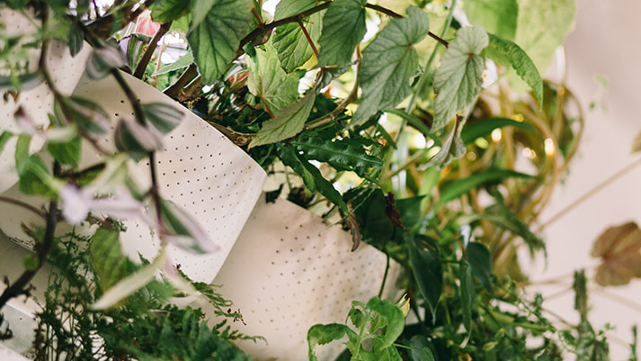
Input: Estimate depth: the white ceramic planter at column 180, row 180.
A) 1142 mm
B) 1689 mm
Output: A
